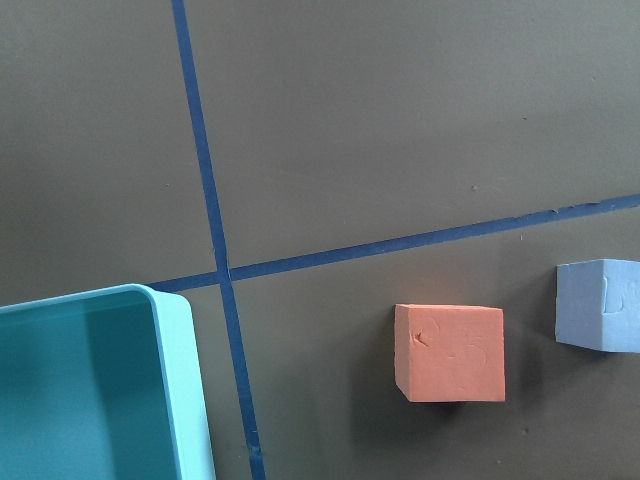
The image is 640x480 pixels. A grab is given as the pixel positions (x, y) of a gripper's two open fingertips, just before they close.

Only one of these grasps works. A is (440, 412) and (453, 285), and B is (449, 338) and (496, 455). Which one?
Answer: A

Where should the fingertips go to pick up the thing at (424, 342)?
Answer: [[418, 290], [468, 405]]

